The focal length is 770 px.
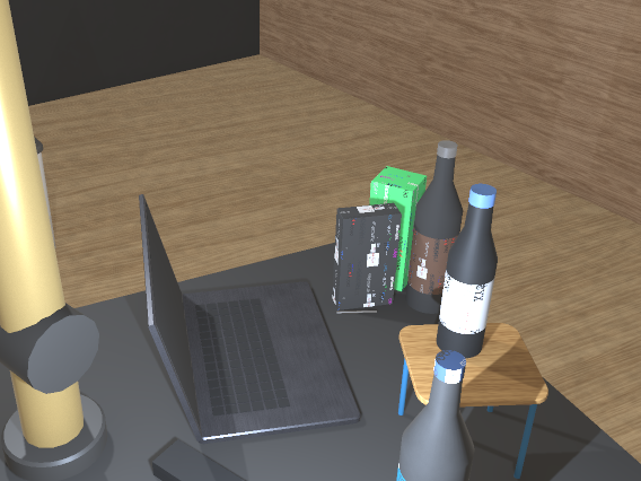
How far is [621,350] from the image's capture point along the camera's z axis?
2.709m

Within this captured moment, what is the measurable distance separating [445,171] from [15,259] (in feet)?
2.194

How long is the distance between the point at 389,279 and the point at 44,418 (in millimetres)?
609

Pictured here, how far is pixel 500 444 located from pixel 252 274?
1.770 feet

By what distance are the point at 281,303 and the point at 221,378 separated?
0.211 meters

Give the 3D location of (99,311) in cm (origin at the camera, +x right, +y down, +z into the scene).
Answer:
(-37.7, 12.1, 130.5)

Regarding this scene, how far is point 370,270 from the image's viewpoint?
1307 millimetres

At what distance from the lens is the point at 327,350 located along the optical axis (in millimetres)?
1226

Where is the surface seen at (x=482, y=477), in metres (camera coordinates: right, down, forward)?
(0.212, 0.310, 1.042)

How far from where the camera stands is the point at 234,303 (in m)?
1.319

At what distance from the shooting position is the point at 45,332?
885 millimetres

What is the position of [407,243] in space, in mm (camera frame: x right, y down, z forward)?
(151, 4, 1341)

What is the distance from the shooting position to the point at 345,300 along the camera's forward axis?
4.356 feet

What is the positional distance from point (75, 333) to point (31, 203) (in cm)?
18.4

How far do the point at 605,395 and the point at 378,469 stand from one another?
169.5 cm

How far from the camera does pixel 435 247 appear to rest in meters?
1.269

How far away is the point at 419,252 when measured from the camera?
128.9 centimetres

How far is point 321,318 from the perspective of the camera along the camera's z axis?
4.244 feet
